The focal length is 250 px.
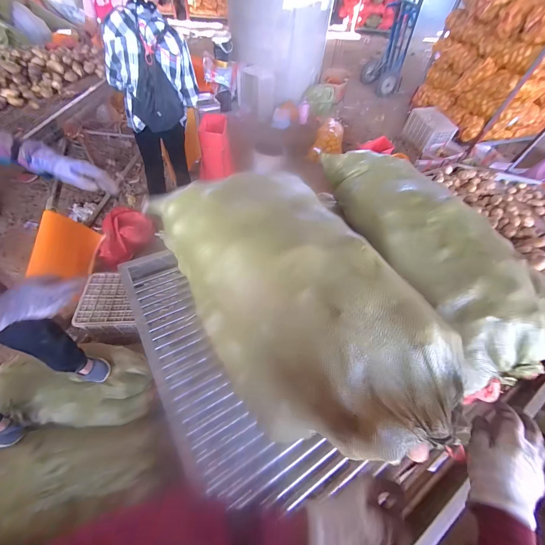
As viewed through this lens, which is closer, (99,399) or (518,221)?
(99,399)

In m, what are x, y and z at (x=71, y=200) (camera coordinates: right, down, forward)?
(-1.701, -0.608, 2.156)

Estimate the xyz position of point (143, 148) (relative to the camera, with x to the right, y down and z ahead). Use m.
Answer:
(-0.876, -0.842, 1.726)

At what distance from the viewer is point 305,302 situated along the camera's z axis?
0.43 meters

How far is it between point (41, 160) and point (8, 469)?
3.628 ft

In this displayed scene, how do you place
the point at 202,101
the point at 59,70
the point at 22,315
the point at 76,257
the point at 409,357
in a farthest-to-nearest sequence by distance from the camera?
the point at 202,101
the point at 59,70
the point at 76,257
the point at 22,315
the point at 409,357

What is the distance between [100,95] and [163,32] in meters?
0.87

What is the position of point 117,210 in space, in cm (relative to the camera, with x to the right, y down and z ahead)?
(-103.9, -41.8, 170.9)

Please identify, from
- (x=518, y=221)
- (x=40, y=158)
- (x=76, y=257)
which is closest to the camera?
(x=40, y=158)

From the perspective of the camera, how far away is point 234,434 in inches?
25.00

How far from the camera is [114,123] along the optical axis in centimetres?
197.1

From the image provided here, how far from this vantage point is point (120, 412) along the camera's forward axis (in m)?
1.11

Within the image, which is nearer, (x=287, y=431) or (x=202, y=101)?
(x=287, y=431)

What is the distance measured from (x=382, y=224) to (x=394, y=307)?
0.27m

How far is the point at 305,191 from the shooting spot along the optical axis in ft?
2.14

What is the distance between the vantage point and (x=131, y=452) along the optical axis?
3.434 ft

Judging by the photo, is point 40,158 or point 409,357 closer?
point 409,357

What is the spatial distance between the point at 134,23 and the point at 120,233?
1.13m

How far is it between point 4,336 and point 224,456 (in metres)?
0.77

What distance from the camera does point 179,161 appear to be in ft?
5.96

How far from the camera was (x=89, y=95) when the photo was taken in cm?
173.8

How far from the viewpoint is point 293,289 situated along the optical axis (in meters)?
0.44

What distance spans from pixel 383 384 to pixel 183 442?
1.592ft
